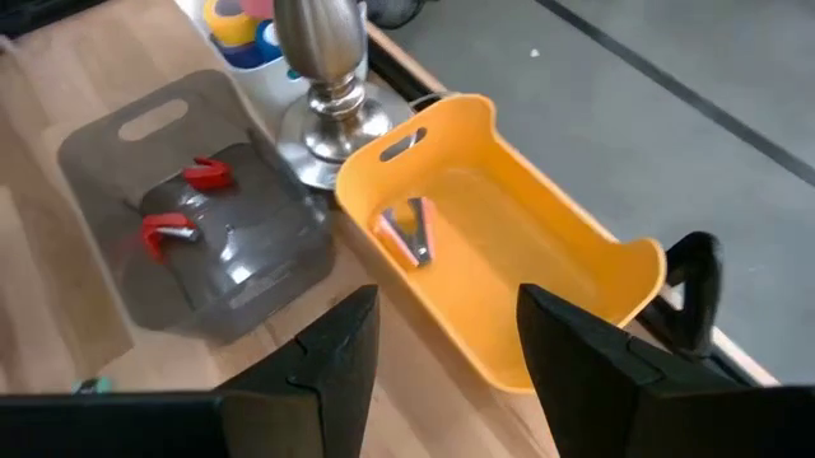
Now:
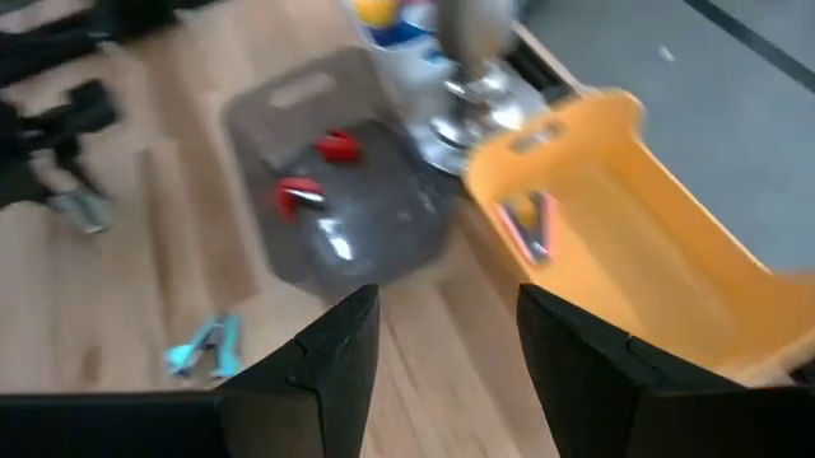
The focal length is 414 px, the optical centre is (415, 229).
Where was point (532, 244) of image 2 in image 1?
[416, 248]
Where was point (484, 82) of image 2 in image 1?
[344, 95]
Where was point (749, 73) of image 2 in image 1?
[603, 67]
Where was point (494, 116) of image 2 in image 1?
[365, 129]
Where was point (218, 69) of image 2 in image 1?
[57, 104]
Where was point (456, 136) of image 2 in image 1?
[330, 152]
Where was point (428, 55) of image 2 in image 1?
[287, 72]
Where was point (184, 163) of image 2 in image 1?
[22, 214]
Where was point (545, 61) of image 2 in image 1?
[409, 70]
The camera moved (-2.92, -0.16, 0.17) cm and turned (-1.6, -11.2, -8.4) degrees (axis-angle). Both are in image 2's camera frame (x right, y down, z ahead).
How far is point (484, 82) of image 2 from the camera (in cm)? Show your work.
In image 1: (344, 95)
Lens distortion: small
Corrected for the turn = (344, 95) rotated by (1.6, 11.2, 8.4) degrees = (446, 80)
Parallax in x = 446 − 484 = -38 px
Pixels from centre = 446 − 415 = 31 px
Depth = (focal length × move right − pixels from centre × move ahead) ÷ parallax = (414 × (-2.92) − 31 × 0.17) ÷ (-38) = (-1208.88 − 5.27) ÷ (-38) = -1214.15 ÷ (-38) = 32.0 cm
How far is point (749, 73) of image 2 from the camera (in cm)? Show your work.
In image 1: (603, 67)
Lens distortion: small
Corrected for the turn = (603, 67) rotated by (1.6, 11.2, 8.4) degrees = (742, 72)
Parallax in x = 742 − 749 = -7 px, too small to triangulate
Estimated depth ≈ 141.8 cm
